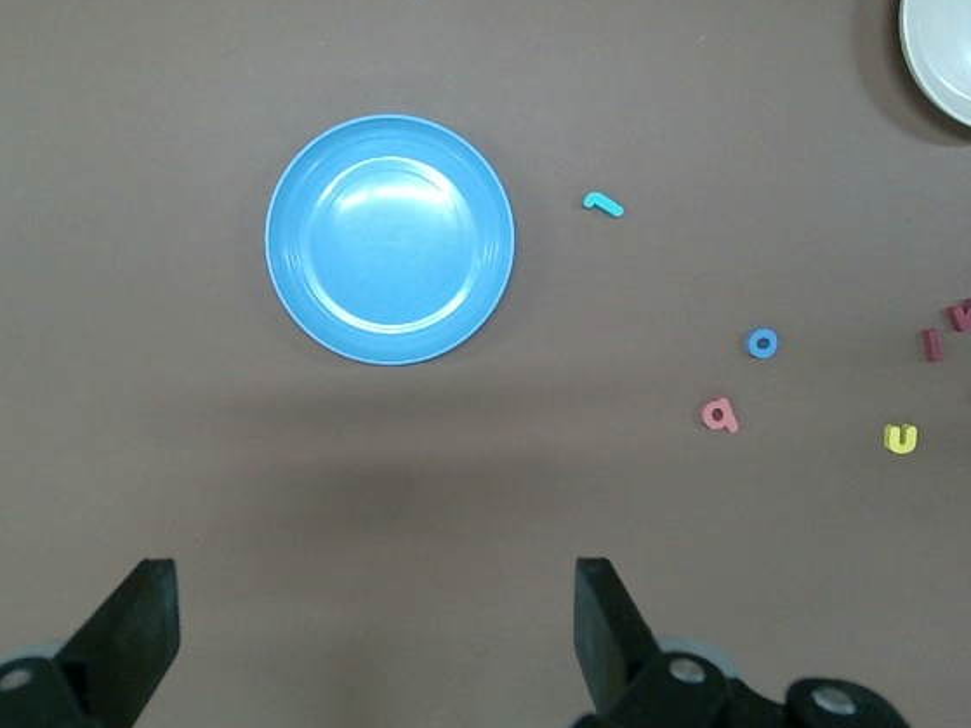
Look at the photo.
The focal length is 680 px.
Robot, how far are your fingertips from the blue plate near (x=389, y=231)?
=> About 16.1 inches from the blue plate.
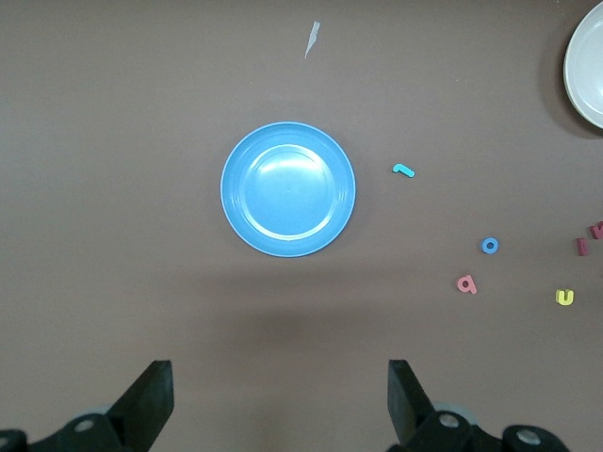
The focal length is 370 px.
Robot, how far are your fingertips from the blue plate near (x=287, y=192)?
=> About 16.0 inches from the blue plate.
